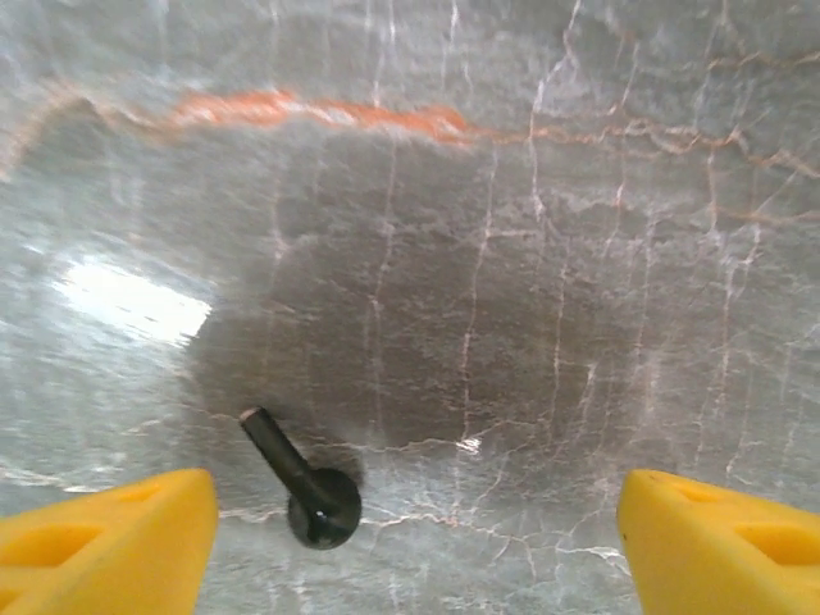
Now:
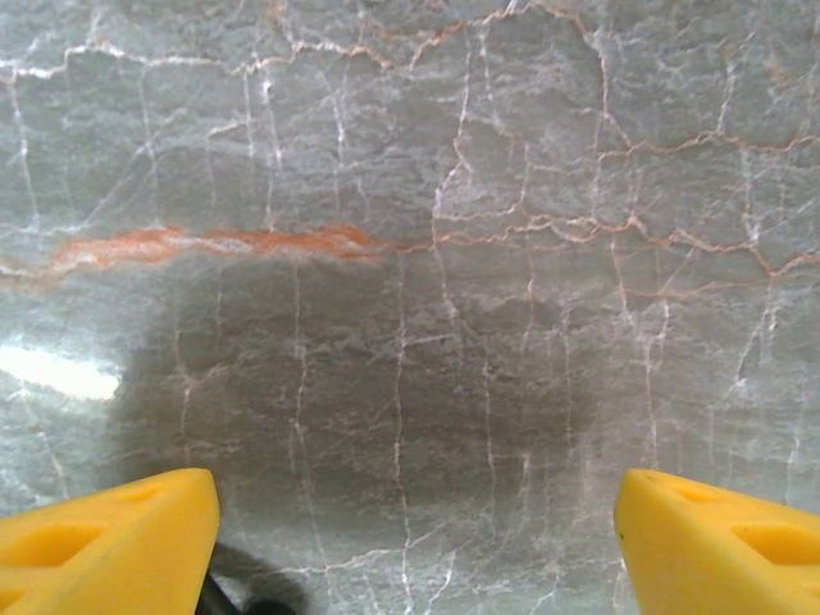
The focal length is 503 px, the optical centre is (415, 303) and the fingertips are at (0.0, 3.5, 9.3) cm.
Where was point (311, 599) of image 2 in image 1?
[366, 477]
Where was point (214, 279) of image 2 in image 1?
[317, 148]
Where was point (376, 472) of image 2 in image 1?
[443, 360]
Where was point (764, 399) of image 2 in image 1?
out of view
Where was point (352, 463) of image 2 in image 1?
[422, 348]
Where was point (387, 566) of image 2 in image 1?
[441, 457]
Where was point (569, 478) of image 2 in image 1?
[632, 396]
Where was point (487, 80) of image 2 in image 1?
out of view
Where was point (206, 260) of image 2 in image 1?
[312, 128]
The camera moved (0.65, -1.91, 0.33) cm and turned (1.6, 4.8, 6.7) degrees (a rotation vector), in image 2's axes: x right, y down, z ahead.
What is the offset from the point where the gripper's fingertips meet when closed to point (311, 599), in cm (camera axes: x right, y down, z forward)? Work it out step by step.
In image 1: (366, 477)
Lens distortion: small
Without the rotation = (366, 477) rotated by (-1.6, -4.8, -6.7) degrees = (344, 502)
Shift in y = 502 - 599 = -97 px
Pixels from centre = 502 - 303 = 199 px
Depth = (focal length * move down - pixels from centre * move ahead) / shift = (503 * (-1.91) - 199 * 0.33) / (-97) = (-960.73 - 65.67) / (-97) = -1026.4 / (-97) = 10.6 cm
Right of the camera = (x - centre x) * depth / focal length = (311 - 415) * 10.6 / 503 = -2.2 cm
Down from the camera = (y - centre y) * depth / focal length = (599 - 303) * 10.6 / 503 = 6.2 cm
From the fingertips = (right, down, depth) - fingertips = (-2.2, 6.2, 10.6) - (0.0, 3.5, 9.3) = (-2.2, 2.7, 1.3) cm
Between the fingers? no
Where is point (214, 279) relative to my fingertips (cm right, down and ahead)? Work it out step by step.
In image 1: (317, 148)
Lens distortion: small
Without the rotation = (317, 148) rotated by (-1.6, -4.8, -6.7) degrees = (256, 175)
Shift in y = 175 - 279 = -104 px
Pixels from centre = 175 - 303 = -128 px
Depth = (focal length * move down - pixels from centre * move ahead) / shift = (503 * (-1.91) - (-128) * 0.33) / (-104) = (-960.73 - (-42.24)) / (-104) = -918.49 / (-104) = 8.8 cm
Right of the camera = (x - centre x) * depth / focal length = (214 - 415) * 8.8 / 503 = -3.5 cm
Down from the camera = (y - centre y) * depth / focal length = (279 - 303) * 8.8 / 503 = -0.4 cm
From the fingertips = (right, down, depth) - fingertips = (-3.5, -0.4, 8.8) - (0.0, 3.5, 9.3) = (-3.5, -3.9, -0.5) cm
Between the fingers? no
